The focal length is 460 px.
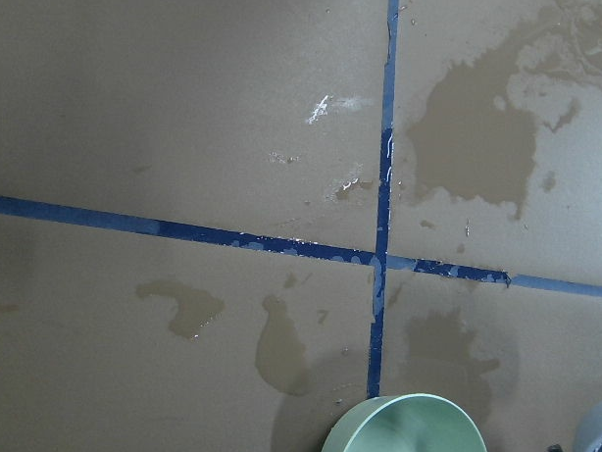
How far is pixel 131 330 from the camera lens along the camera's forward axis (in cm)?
26.8

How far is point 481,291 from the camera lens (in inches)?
14.60

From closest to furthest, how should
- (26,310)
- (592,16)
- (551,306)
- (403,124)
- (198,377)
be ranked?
(26,310) < (198,377) < (403,124) < (551,306) < (592,16)

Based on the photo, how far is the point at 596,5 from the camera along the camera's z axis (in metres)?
0.482

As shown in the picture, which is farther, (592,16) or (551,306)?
(592,16)

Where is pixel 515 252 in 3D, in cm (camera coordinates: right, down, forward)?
(18.3, 2.3, 39.0)

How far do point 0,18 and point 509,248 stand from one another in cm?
39.8

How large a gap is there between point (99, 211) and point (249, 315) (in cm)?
11.2

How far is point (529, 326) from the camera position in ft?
1.266

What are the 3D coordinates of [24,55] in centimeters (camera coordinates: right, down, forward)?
(-16.1, -9.9, 26.5)

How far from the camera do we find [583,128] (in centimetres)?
44.8

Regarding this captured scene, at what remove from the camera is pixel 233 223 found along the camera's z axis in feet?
0.982

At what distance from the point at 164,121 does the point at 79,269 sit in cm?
10.4

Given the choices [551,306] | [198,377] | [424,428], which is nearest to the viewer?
[198,377]

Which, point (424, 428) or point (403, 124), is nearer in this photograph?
point (424, 428)

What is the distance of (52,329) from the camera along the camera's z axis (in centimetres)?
25.2

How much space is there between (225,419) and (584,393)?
0.322 metres

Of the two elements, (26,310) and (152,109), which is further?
(152,109)

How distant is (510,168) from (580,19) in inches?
8.08

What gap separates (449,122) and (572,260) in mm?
175

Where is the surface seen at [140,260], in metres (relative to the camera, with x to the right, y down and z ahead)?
(-0.097, 0.021, 0.275)

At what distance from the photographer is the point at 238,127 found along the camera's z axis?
0.309 m

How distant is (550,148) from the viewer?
42.5 cm
